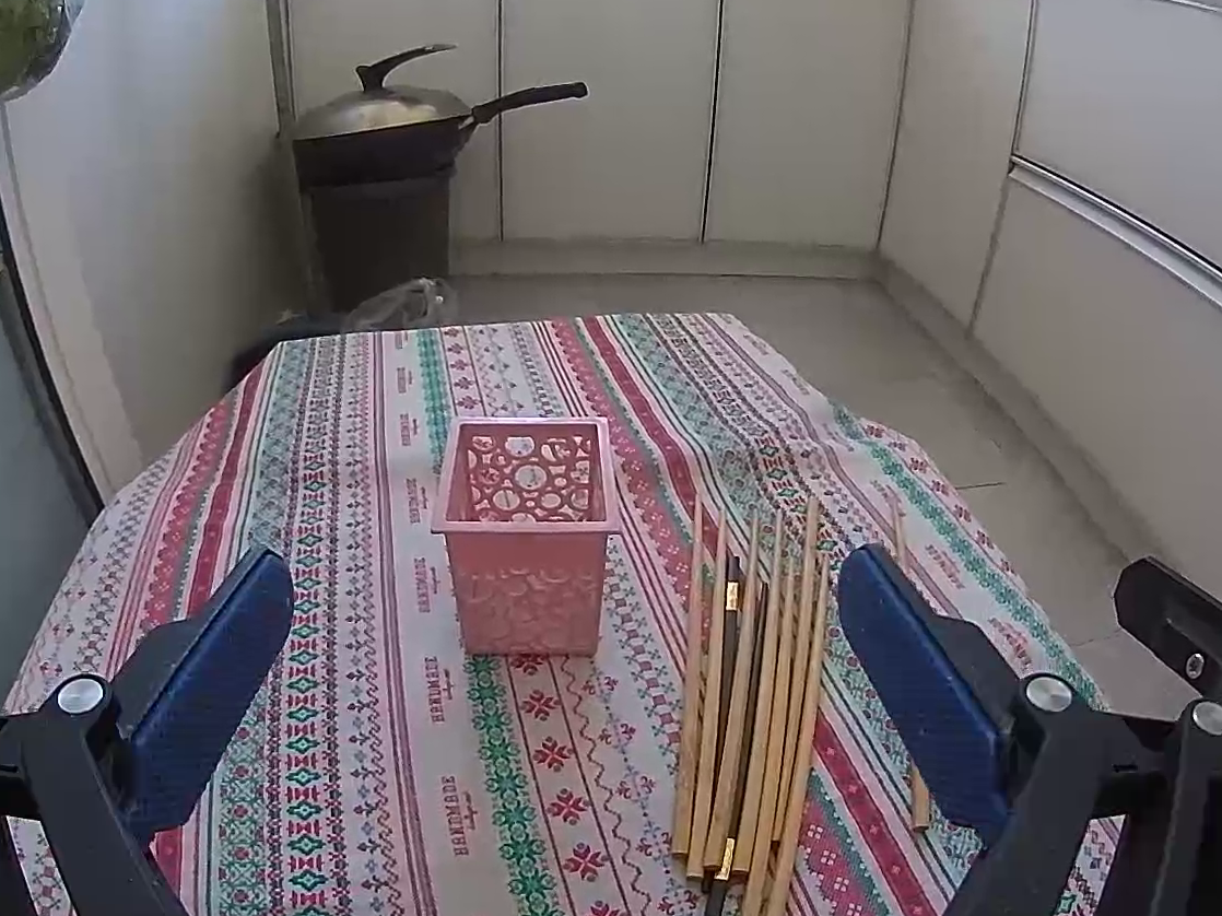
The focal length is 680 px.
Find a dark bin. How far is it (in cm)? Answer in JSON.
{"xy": [384, 233], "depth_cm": 100.4}
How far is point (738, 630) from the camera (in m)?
0.33
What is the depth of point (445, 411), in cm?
49.6
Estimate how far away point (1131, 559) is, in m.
0.64
